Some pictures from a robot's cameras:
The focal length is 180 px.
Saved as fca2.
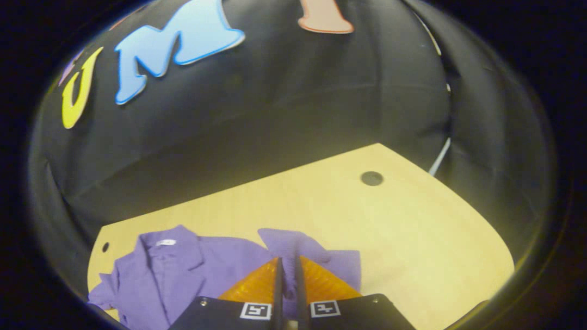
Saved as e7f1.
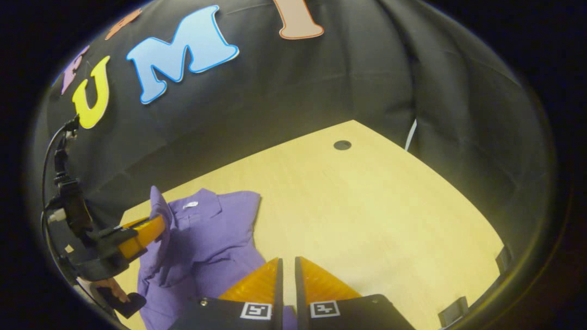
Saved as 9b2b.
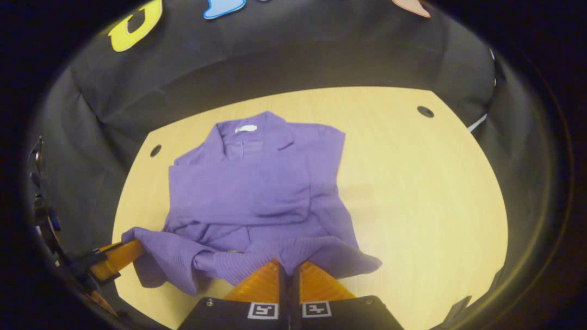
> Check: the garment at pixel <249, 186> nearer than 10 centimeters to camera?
Nope.
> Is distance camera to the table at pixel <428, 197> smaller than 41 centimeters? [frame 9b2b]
Yep.
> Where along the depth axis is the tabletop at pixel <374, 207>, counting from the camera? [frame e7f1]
32.1 centimeters.
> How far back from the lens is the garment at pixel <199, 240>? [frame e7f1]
32.2 centimeters.
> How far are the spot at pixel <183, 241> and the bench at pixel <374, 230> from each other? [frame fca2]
36.5 centimeters.
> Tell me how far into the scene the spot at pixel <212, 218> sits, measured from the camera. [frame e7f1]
38.8 centimeters.
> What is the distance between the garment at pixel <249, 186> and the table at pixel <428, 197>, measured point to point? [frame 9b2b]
33.6 centimeters.
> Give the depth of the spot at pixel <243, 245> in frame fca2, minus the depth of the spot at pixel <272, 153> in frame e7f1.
-35.4 centimeters.
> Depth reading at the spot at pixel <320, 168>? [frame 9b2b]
31.1 centimeters.
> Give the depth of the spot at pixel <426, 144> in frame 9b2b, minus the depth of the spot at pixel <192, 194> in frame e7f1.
-21.0 centimeters.
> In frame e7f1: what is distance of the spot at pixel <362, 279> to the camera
20.5 centimeters.
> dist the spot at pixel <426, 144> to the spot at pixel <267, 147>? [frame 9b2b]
37.7 centimeters.
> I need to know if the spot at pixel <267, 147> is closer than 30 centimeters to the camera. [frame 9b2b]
Nope.
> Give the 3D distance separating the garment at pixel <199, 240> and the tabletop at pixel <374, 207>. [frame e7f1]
39.3 centimeters.
